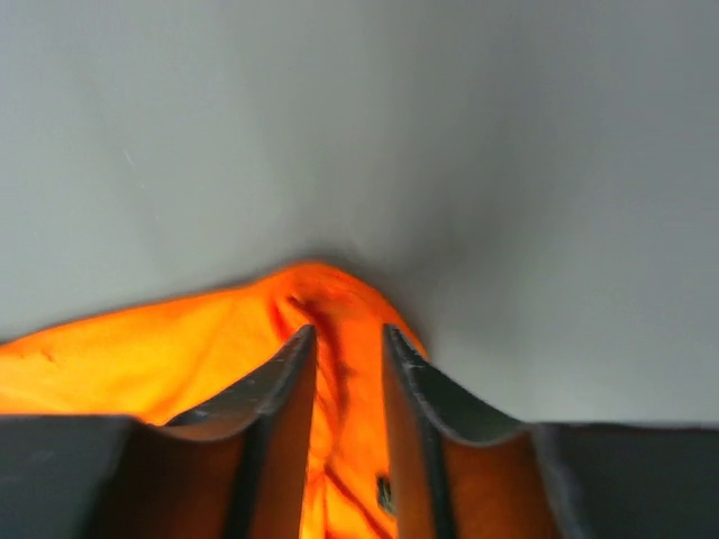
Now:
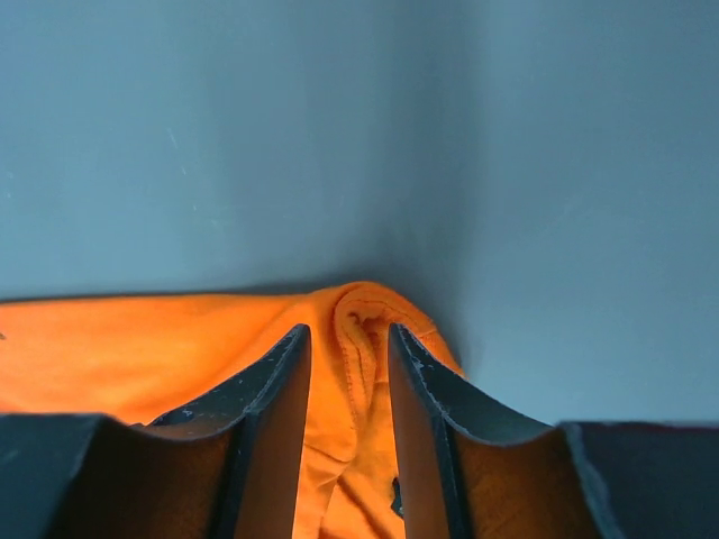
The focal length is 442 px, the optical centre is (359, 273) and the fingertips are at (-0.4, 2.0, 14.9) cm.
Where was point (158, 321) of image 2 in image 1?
[150, 328]
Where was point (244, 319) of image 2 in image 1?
[206, 318]
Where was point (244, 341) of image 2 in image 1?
[208, 340]
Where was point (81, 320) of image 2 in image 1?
[99, 336]
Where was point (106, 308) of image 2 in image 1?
[114, 321]
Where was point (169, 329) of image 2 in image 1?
[158, 334]
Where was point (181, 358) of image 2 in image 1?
[169, 362]
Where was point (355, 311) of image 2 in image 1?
[295, 296]
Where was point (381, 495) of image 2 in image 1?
[368, 487]
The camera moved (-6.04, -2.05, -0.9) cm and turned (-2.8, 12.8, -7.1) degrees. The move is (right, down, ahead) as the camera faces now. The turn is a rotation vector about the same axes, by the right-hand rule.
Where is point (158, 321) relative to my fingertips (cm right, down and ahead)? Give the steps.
Same point in image 1: (150, 328)
Lens distortion: small
Corrected for the turn = (150, 328) rotated by (2.8, -12.8, 7.1) degrees = (9, 276)
Disparity in x = 9 − 158 = -149 px
Pixels from centre = 9 − 359 = -350 px
Depth = (focal length × move right − pixels from centre × move ahead) ÷ disparity = (442 × (-6.04) − (-350) × (-0.9)) ÷ (-149) = (-2669.68 − 315) ÷ (-149) = -2984.68 ÷ (-149) = 20.0 cm
Right of the camera = (x − centre x) × depth ÷ focal length = (158 − 359) × 20.0 ÷ 442 = -9.1 cm
Down from the camera = (y − centre y) × depth ÷ focal length = (321 − 273) × 20.0 ÷ 442 = 2.2 cm
From the fingertips = (right, down, depth) − fingertips = (-9.1, 2.2, 20.0) − (-0.4, 2.0, 14.9) = (-8.7, 0.2, 5.1) cm
If I closed now, would that point be between the fingertips? no
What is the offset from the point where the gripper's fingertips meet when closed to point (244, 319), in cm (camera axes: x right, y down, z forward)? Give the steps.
Same point in image 1: (206, 318)
Lens distortion: small
Corrected for the turn = (206, 318) rotated by (2.8, -12.8, 7.1) degrees = (81, 272)
Disparity in x = 81 − 244 = -163 px
Pixels from centre = 81 − 359 = -278 px
Depth = (focal length × move right − pixels from centre × move ahead) ÷ disparity = (442 × (-6.04) − (-278) × (-0.9)) ÷ (-163) = (-2669.68 − 250.2) ÷ (-163) = -2919.88 ÷ (-163) = 17.9 cm
Right of the camera = (x − centre x) × depth ÷ focal length = (244 − 359) × 17.9 ÷ 442 = -4.7 cm
Down from the camera = (y − centre y) × depth ÷ focal length = (319 − 273) × 17.9 ÷ 442 = 1.9 cm
From the fingertips = (right, down, depth) − fingertips = (-4.7, 1.9, 17.9) − (-0.4, 2.0, 14.9) = (-4.3, -0.1, 3.0) cm
If I closed now, would that point be between the fingertips? no
